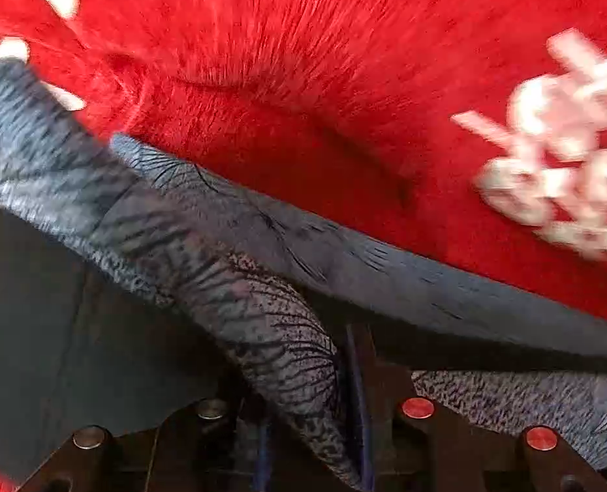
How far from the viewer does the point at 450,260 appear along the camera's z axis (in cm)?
25.2

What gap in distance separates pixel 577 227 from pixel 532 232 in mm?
33

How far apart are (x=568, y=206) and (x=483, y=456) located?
208 mm

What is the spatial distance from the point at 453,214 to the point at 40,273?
0.235 meters

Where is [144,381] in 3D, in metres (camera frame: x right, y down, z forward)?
(-0.062, 0.054, 0.143)

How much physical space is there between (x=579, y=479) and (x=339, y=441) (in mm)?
66

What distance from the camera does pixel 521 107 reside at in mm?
180

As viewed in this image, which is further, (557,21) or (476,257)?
(476,257)

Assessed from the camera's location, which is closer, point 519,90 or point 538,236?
point 519,90

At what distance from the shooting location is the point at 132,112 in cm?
21.8

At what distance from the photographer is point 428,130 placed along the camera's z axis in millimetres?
199

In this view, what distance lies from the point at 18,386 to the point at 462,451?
180 millimetres

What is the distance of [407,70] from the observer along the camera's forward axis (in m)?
0.172

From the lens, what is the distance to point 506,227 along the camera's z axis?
24.8 cm

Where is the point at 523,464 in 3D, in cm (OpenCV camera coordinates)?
(4.4, 4.5, 6.4)

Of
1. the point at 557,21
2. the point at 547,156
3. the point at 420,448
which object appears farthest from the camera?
the point at 547,156

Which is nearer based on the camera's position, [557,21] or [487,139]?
[557,21]

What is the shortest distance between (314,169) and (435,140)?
72 millimetres

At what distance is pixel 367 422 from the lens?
3.30 inches

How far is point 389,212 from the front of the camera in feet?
0.798

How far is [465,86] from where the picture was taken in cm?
17.5

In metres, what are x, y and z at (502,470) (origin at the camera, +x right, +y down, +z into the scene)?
(0.040, 0.047, 0.066)

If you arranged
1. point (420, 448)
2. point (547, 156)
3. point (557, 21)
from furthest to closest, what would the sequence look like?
point (547, 156)
point (557, 21)
point (420, 448)
